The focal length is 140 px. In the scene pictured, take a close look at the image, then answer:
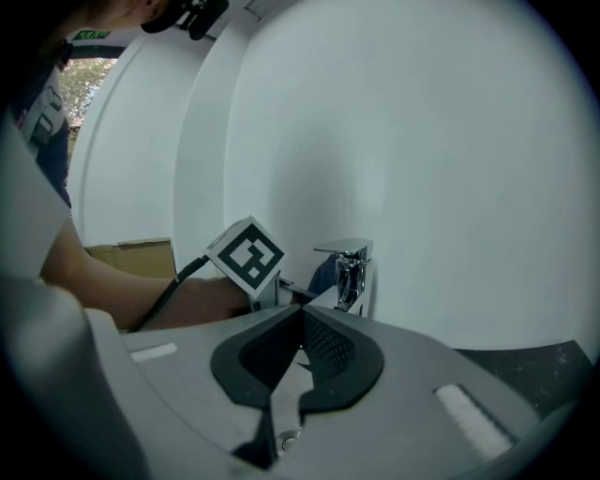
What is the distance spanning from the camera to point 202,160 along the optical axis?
45.7cm

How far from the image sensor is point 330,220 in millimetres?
270

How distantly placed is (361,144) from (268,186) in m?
0.250

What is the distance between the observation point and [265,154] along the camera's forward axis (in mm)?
368

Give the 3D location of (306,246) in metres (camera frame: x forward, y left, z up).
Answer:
(0.310, -0.010, -0.020)

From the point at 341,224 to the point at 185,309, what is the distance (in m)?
0.265

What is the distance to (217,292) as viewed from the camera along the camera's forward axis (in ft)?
0.465

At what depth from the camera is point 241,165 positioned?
0.447 m

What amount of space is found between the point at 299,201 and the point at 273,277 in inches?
8.09

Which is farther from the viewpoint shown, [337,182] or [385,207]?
[337,182]

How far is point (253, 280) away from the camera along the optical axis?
0.443 feet

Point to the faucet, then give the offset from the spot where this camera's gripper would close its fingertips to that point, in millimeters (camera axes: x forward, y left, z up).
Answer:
(349, 273), offset (66, -68, 7)

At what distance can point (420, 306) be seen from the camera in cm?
17.4

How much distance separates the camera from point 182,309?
0.119 meters

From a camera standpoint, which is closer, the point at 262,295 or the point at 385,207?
the point at 262,295

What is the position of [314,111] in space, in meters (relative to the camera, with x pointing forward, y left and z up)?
(0.264, -0.030, 0.292)

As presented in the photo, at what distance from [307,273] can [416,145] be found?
318 mm

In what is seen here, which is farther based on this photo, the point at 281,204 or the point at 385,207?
the point at 281,204
